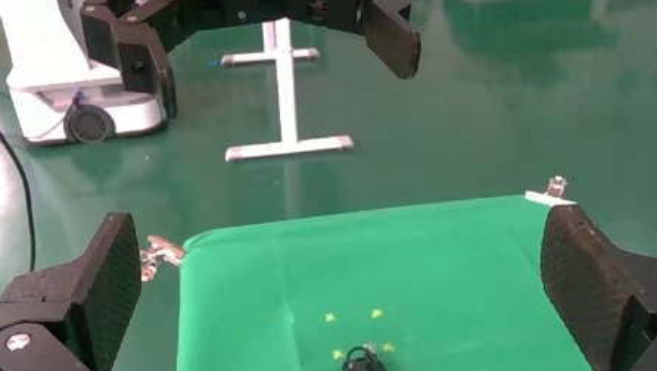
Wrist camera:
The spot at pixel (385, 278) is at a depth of 88 cm.
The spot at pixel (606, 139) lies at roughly 134 cm from the camera.
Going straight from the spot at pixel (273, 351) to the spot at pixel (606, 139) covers 90 cm.
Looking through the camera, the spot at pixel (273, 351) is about 77 cm away.
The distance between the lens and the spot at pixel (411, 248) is 94 cm.
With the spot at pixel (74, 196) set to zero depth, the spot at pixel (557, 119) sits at 19 cm.
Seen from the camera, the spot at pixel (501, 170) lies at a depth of 126 cm.
